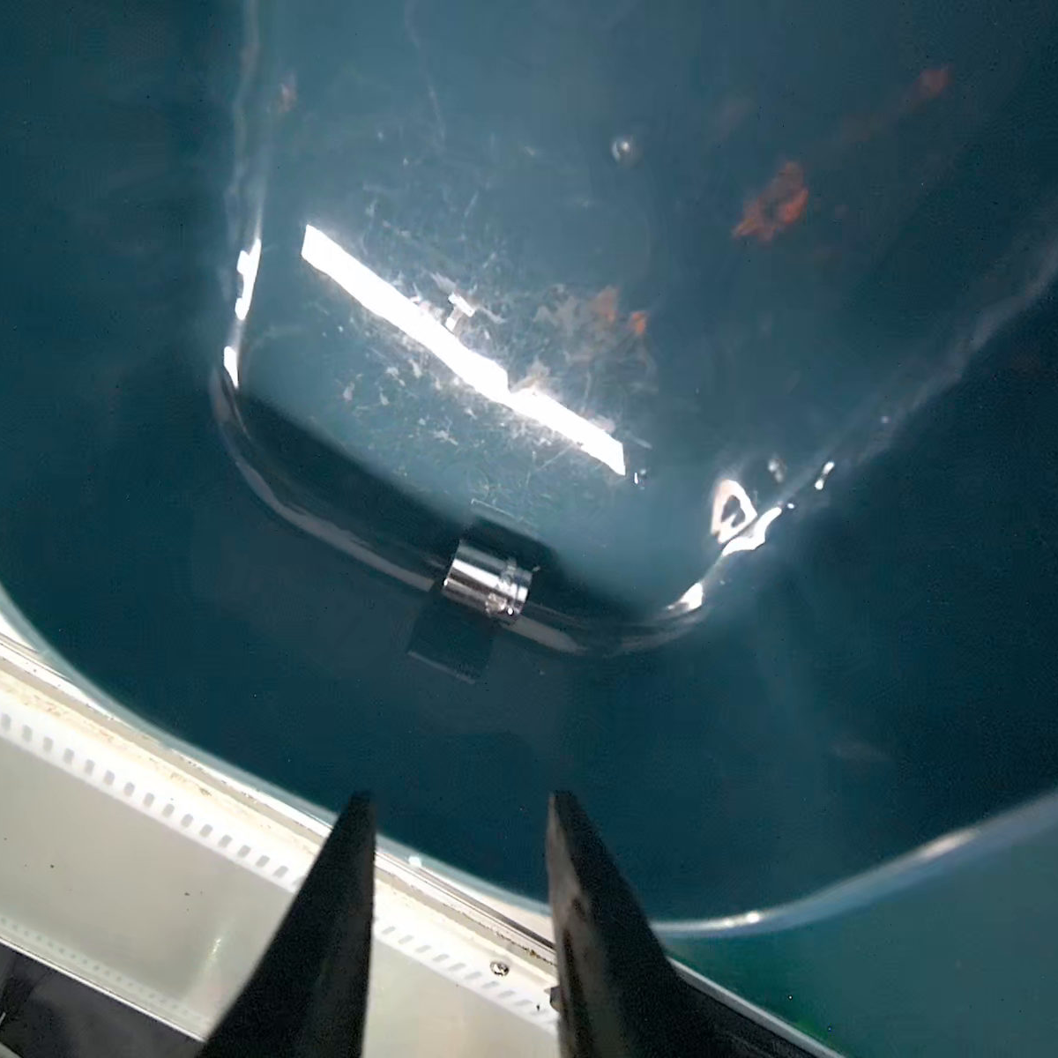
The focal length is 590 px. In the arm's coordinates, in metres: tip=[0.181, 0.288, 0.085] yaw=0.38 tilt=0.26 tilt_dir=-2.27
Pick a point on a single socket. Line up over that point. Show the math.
Single socket: pixel (486, 587)
Where the gripper would land: (507, 578)
Error right in the image ≈ -0.005 m
Error up in the image ≈ -0.002 m
Image right, in the arm's axes = (cos(yaw), sin(yaw)) = (cos(0.38), sin(0.38)) = (0.929, 0.371)
Image up, in the arm's axes = (-sin(yaw), cos(yaw)) = (-0.371, 0.929)
Move = error right × image right + error up × image up = -0.005 × (0.929, 0.371) + (-0.002) × (-0.371, 0.929) = (-0.004, -0.004) m
Target = tip + move = (0.181, 0.288) + (-0.004, -0.004) = (0.177, 0.284) m
Distance to move = √((-0.004)² + (-0.004)²) = 0.006 m
Already lined up (within 0.02 m)? 0.006 < 0.02, so yes
